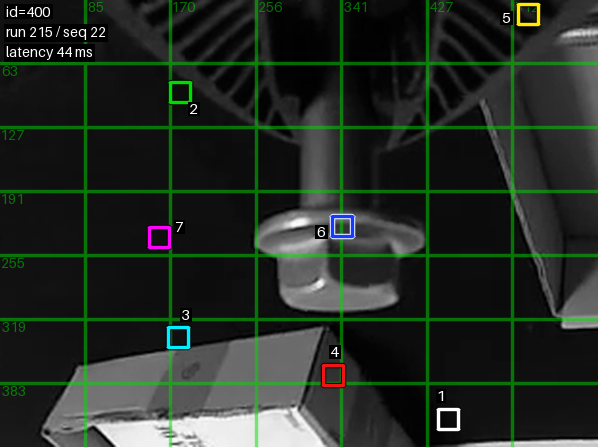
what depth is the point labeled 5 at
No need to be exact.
~10 cm.
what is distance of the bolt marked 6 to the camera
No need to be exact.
~10 cm.
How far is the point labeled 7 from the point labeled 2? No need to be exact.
~10 cm.
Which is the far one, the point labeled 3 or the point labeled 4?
The point labeled 3.
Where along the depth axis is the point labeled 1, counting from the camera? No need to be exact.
~47 cm.
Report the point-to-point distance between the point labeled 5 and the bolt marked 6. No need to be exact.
~3 cm.
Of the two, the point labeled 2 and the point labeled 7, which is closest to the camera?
The point labeled 2.
